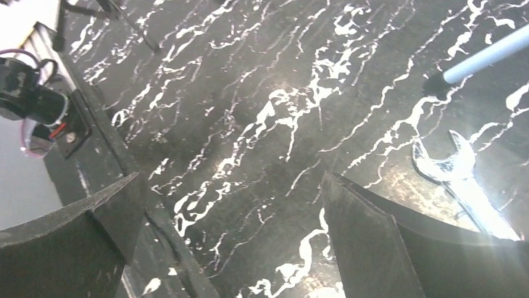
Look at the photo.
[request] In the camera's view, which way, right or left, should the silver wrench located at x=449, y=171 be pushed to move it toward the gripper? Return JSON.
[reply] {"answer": "left"}
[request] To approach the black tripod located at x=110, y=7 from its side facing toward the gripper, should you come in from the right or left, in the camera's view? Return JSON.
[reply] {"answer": "right"}
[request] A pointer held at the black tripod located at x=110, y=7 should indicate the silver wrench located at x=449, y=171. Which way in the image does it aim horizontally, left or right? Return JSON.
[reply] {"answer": "right"}
